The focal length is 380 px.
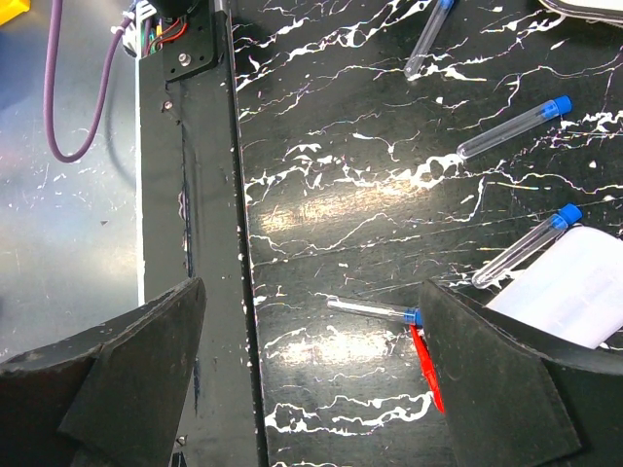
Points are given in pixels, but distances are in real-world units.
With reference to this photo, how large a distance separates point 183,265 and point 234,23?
27.4cm

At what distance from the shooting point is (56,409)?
0.063 metres

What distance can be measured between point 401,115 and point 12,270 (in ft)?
1.684

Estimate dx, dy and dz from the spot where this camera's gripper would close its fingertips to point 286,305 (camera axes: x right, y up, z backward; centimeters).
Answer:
(-2.4, -4.1, -19.4)

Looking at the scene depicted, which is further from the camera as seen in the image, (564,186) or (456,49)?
(456,49)

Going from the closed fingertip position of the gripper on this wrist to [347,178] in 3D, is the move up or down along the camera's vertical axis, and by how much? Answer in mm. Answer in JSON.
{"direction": "up", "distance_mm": 72}

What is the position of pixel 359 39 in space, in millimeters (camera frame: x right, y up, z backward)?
(42, 190, -362)

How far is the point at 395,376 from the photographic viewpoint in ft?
0.981

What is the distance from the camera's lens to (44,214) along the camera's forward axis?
0.481 metres

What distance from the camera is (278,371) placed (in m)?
0.335

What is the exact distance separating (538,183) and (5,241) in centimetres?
62.2

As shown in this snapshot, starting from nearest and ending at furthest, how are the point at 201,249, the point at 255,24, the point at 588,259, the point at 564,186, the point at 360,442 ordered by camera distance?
the point at 588,259
the point at 564,186
the point at 360,442
the point at 201,249
the point at 255,24

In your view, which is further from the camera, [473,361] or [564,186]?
[564,186]

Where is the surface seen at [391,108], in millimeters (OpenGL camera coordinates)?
(68, 115, -338)

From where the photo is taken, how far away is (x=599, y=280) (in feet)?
0.718

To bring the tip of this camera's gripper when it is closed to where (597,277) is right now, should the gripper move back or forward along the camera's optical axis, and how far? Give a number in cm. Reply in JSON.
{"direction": "forward", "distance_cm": 7.0}

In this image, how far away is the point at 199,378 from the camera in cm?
35.9

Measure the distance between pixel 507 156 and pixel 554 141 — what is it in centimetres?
3.4

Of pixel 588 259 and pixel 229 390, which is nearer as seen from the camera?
pixel 588 259

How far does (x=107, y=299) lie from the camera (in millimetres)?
417

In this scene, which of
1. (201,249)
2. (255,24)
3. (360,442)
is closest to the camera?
(360,442)

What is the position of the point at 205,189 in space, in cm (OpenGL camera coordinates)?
(-11.3, 5.0, -39.5)

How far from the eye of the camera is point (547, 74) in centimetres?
29.6

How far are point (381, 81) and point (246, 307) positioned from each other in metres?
0.243

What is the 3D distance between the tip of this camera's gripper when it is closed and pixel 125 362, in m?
0.076

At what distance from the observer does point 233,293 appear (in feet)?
1.190

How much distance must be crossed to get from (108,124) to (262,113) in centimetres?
21.7
